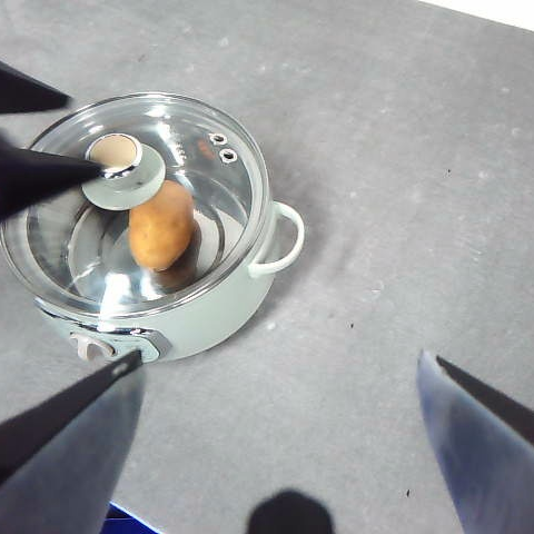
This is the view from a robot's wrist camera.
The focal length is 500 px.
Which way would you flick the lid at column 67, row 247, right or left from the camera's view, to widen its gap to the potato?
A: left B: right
A

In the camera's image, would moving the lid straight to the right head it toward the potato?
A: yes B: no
A

